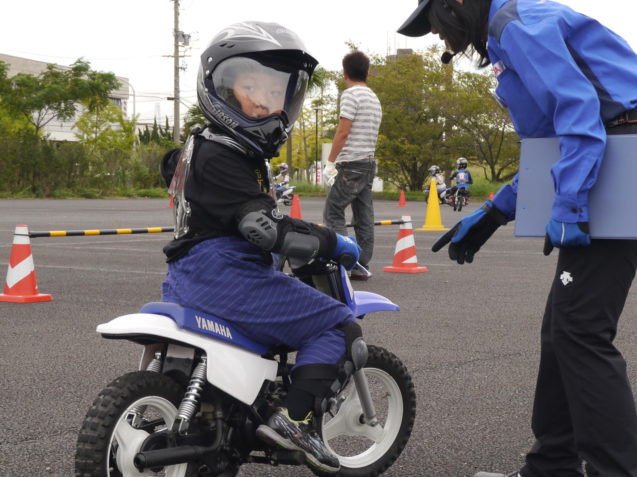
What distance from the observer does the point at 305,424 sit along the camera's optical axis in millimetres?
3166

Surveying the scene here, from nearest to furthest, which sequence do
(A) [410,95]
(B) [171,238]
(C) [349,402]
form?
(C) [349,402], (B) [171,238], (A) [410,95]

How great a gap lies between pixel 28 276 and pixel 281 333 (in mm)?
5440

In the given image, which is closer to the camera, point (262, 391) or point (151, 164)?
point (262, 391)

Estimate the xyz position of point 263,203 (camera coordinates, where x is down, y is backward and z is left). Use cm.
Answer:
(-12, -290, 18)

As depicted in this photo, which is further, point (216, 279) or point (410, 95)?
point (410, 95)

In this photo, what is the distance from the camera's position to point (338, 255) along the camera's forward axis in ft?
9.92

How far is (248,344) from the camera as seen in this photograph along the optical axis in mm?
2965

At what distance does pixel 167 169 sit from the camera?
128 inches

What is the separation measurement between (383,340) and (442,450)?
7.73 feet

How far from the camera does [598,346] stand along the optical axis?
275 cm

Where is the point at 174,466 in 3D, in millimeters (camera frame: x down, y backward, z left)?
(743, -2855, 467)

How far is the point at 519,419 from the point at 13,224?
16.2m

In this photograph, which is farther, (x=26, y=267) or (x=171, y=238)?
(x=171, y=238)

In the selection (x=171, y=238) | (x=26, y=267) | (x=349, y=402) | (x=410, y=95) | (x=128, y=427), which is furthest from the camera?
(x=410, y=95)

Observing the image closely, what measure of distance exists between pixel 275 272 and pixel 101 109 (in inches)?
2203

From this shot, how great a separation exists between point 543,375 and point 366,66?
6.02 meters

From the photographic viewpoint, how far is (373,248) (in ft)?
34.4

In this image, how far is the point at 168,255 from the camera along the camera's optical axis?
3.03 meters

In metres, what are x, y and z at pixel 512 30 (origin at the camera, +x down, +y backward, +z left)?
(-0.65, -2.73, -0.61)

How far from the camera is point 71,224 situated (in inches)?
716

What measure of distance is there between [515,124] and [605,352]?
32.3 inches

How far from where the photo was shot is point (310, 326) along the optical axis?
3007 mm
